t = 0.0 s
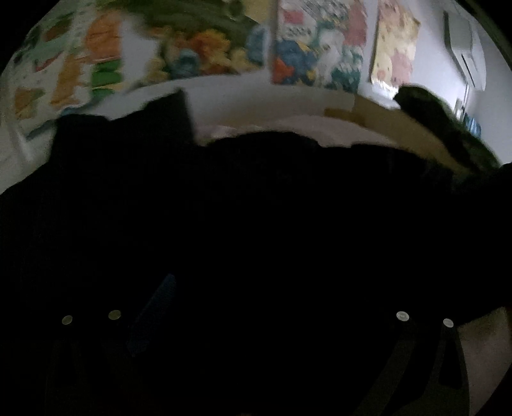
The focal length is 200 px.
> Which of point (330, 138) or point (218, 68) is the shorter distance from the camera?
Point (330, 138).
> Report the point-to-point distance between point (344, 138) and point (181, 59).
0.296 m.
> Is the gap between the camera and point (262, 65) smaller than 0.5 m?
Yes.
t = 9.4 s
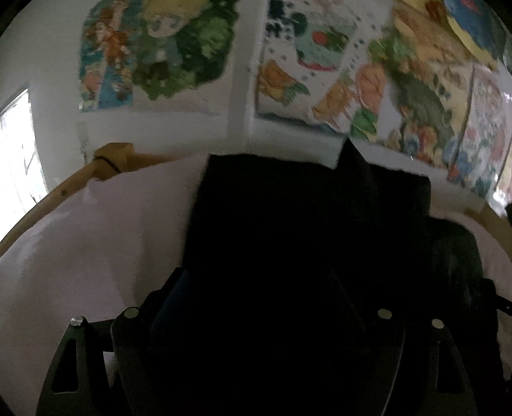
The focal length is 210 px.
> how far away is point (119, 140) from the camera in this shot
0.421 m.
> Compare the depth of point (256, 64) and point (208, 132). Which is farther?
Point (208, 132).
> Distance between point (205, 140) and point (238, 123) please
0.084 m.
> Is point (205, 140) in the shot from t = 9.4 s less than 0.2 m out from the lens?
No.
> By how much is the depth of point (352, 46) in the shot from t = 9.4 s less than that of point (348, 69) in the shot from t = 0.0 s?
0.093 m.
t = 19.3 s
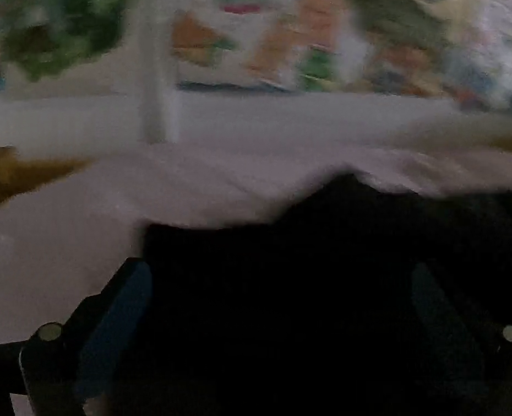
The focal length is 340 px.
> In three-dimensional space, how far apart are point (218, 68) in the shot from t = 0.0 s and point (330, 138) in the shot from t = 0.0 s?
0.242 m.
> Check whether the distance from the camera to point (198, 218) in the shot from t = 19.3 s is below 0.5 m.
Yes.
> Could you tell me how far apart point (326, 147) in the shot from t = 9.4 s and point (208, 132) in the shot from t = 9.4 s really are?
0.251 m.
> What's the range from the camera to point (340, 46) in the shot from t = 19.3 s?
0.482 m.
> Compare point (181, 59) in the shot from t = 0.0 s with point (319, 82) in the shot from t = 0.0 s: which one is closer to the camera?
Point (181, 59) in the shot from t = 0.0 s.
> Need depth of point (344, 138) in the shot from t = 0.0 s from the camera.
0.232 m.
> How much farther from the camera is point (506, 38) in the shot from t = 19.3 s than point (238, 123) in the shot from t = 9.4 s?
0.107 m.
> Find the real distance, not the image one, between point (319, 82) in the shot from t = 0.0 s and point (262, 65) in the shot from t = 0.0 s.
0.152 m.
